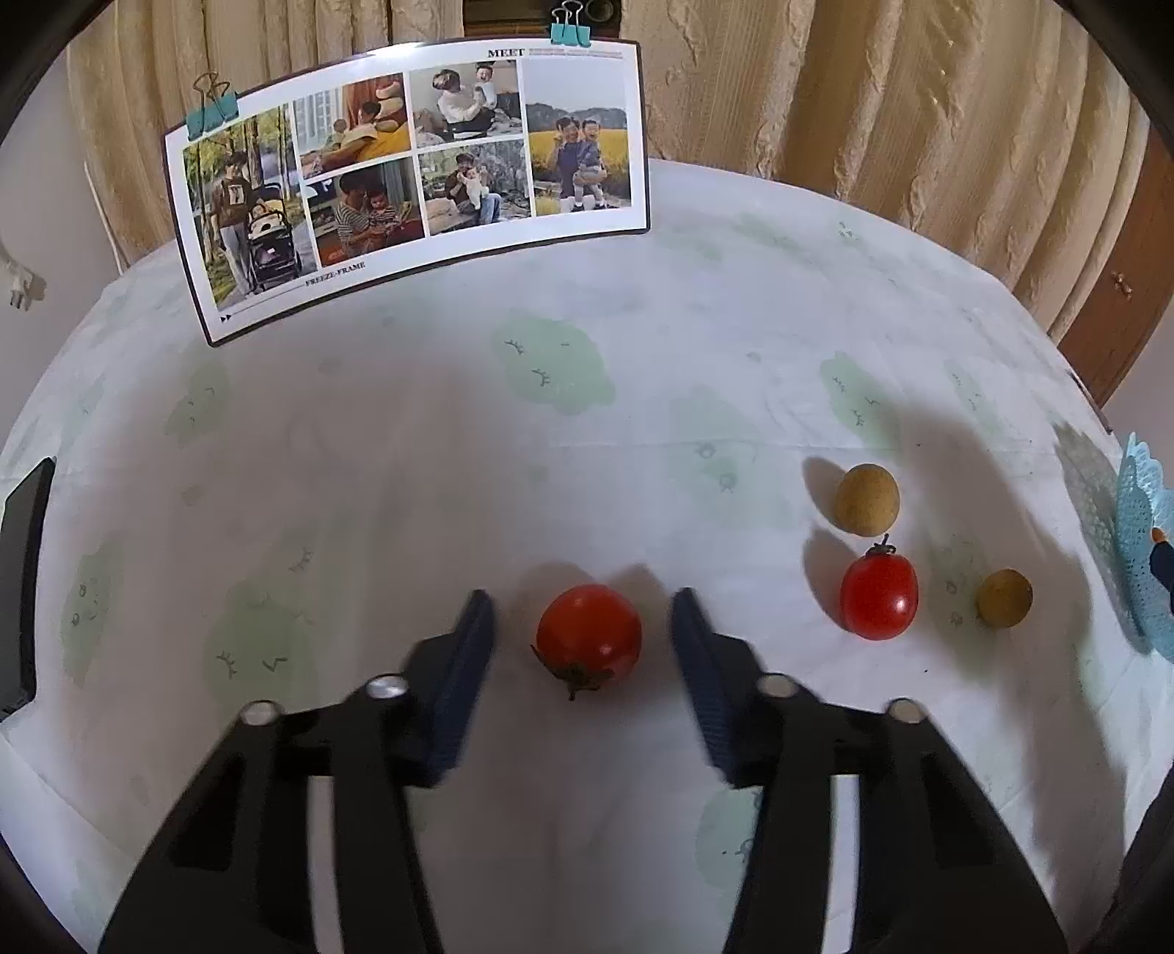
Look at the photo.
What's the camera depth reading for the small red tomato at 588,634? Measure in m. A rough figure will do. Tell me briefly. The small red tomato at 588,634 lies at roughly 0.10m from the camera.
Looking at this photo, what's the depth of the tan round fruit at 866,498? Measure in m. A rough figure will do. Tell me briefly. Relative to the camera, the tan round fruit at 866,498 sits at a depth of 0.14m.
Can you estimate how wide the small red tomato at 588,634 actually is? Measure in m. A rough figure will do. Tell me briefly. The real width of the small red tomato at 588,634 is roughly 0.03m.
